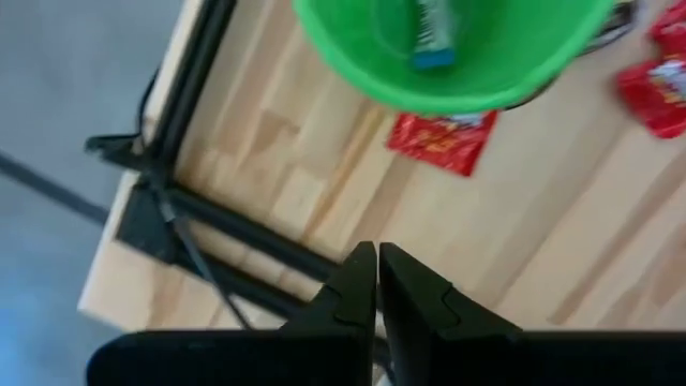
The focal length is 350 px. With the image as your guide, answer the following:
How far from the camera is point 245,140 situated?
32.8 cm

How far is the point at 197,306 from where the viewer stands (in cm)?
36.9

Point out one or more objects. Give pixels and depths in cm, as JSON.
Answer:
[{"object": "flat red packet", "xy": [442, 137], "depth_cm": 30.8}]

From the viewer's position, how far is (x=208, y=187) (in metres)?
0.341

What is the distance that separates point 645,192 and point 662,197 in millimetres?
17

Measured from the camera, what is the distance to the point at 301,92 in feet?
1.030

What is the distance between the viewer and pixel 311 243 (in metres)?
0.348

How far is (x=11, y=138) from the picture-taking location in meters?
1.212

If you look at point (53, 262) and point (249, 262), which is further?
point (53, 262)

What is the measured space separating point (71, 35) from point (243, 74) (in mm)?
1203

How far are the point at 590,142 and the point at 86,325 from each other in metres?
1.735

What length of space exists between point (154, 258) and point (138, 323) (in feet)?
0.331

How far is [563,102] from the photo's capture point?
11.88 inches

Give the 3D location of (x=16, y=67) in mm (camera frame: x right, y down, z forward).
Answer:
(-1103, -433, 1153)

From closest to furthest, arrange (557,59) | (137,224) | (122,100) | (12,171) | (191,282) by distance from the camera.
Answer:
(557,59) < (137,224) < (191,282) < (122,100) < (12,171)

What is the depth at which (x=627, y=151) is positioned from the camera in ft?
1.010

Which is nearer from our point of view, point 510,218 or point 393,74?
point 393,74

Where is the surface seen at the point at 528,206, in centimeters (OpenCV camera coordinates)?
(17.2, 0.9, 32.5)
